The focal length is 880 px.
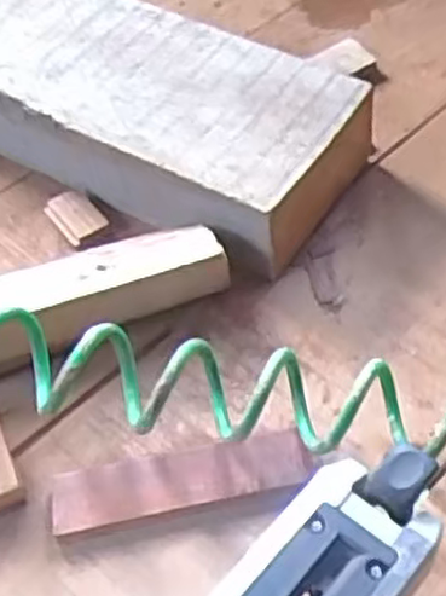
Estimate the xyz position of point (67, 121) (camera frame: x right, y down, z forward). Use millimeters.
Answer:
(-109, -125, 633)

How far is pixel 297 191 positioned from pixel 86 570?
10.45 inches

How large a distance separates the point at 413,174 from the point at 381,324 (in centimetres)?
14.6

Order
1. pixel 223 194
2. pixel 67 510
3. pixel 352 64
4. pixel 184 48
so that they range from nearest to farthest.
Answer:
pixel 67 510, pixel 223 194, pixel 184 48, pixel 352 64

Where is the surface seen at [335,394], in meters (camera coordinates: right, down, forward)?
(0.072, 0.061, 0.553)

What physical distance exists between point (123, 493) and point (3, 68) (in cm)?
34.4

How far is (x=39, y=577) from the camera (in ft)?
1.61

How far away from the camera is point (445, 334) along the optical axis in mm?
575

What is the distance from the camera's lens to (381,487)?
0.42 meters

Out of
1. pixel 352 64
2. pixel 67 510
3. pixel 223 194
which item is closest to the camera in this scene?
pixel 67 510

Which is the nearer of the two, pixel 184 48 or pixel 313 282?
pixel 313 282

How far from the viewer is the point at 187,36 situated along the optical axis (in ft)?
2.22

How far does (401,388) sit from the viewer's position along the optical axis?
1.801 feet

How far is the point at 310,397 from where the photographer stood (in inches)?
22.00

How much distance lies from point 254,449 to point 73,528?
110 millimetres

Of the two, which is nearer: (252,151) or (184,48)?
(252,151)

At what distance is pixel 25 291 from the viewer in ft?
1.88

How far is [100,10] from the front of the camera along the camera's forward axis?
70.9 centimetres

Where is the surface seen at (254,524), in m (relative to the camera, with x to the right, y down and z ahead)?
(0.019, 0.129, 0.504)

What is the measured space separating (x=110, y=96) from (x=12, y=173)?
11.4 centimetres

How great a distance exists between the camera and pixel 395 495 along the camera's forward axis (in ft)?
1.38

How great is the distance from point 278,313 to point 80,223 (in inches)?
6.37
